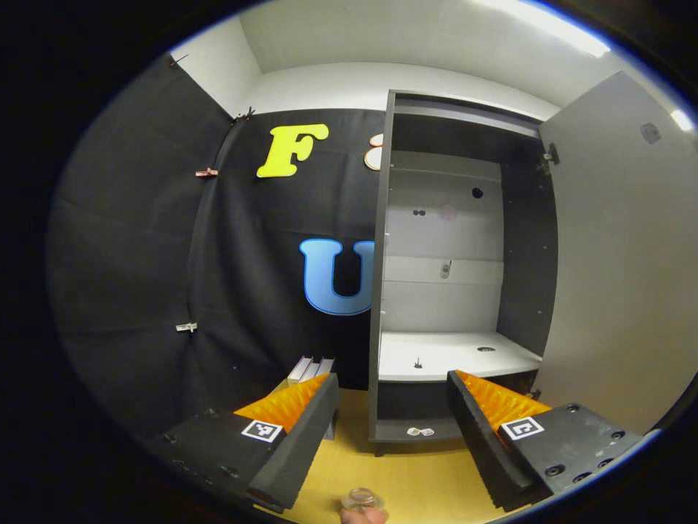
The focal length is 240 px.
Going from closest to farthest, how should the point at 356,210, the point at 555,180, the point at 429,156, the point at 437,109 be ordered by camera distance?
1. the point at 555,180
2. the point at 437,109
3. the point at 429,156
4. the point at 356,210

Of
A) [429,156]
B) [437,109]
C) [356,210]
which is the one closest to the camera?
[437,109]

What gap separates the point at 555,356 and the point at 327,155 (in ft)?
3.36

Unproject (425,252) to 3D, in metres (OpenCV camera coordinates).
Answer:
(0.214, -0.032, 0.625)

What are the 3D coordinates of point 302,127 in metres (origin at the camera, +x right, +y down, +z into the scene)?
(-0.235, -0.672, 0.869)

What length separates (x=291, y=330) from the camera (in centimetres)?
84.2

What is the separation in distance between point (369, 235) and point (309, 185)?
0.33 m

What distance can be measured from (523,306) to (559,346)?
19.4 cm

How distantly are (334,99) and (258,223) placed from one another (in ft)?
2.53

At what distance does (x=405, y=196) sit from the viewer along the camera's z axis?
2.109 ft

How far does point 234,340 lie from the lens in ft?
2.82

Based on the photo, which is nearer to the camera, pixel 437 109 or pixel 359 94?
pixel 437 109

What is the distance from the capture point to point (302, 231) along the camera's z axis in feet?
2.77

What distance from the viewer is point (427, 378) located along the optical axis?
1.198ft

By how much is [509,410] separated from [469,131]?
581mm

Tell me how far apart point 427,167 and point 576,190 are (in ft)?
1.52

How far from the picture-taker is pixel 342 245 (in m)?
0.82

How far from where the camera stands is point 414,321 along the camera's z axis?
24.59 inches

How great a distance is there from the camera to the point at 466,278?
59.9cm

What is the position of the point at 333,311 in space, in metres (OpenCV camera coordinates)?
(-0.060, 0.202, 0.819)

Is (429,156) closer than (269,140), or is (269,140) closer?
(429,156)

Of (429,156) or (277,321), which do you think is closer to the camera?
(429,156)

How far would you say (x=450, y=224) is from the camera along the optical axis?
2.021 ft
